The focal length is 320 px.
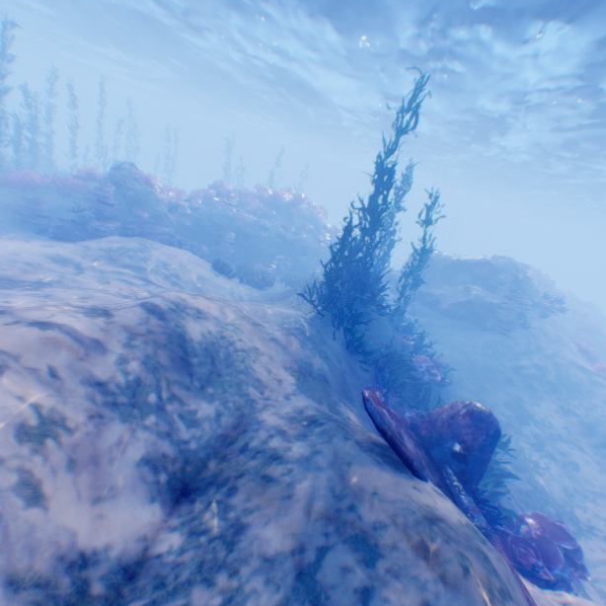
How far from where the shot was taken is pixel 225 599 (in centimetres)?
271

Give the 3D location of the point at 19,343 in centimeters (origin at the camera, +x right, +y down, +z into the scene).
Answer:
(-294, 43, 332)

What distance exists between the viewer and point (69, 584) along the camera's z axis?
2.56 metres

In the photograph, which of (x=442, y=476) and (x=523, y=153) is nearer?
(x=442, y=476)

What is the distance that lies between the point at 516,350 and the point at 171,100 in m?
64.6

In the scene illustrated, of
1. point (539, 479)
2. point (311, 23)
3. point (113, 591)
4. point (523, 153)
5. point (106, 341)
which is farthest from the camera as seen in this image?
point (523, 153)

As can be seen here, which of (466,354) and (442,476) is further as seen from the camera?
(466,354)

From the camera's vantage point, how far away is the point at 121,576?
283cm

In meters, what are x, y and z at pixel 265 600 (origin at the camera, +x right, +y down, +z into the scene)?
(-0.32, 2.52, 2.67)

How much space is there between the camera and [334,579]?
2.76m

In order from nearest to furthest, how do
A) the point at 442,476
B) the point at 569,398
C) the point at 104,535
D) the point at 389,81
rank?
1. the point at 104,535
2. the point at 442,476
3. the point at 569,398
4. the point at 389,81

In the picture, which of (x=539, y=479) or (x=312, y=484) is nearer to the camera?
(x=312, y=484)

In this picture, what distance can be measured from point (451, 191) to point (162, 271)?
62998mm

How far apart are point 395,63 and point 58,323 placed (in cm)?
2075

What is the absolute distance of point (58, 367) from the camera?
348cm

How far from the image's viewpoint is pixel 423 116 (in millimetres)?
24356

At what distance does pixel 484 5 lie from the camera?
11193 mm

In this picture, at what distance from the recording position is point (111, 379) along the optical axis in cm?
385

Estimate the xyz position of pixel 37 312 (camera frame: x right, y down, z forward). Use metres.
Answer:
(-3.35, 0.12, 4.04)

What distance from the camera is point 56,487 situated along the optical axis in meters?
2.86

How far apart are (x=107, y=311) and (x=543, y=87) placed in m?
20.8

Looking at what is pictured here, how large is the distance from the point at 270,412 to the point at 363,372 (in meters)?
4.92

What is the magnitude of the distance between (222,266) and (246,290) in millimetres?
1485
